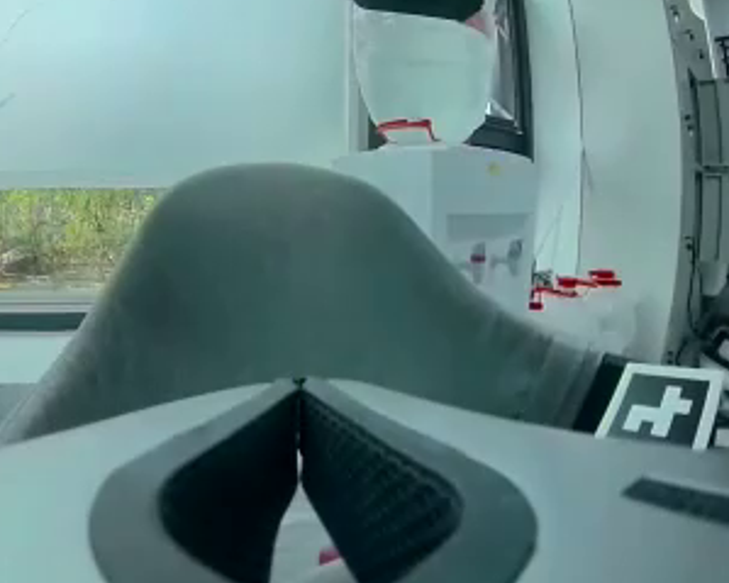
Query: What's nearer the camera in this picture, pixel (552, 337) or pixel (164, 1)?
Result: pixel (552, 337)
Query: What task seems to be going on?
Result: Unclear; the gripper is facing a chair.
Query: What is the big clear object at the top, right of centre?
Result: It is a large water bottle sitting on a dispenser.
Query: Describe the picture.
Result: A gripper with dark, textured fingers is in front of a grey chair, with a water dispenser, a partly covered window and a black-and-white marker around it.
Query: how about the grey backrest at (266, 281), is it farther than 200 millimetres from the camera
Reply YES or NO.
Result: YES
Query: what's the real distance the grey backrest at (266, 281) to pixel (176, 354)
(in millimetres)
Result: 98
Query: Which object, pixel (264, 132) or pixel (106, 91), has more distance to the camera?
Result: pixel (264, 132)
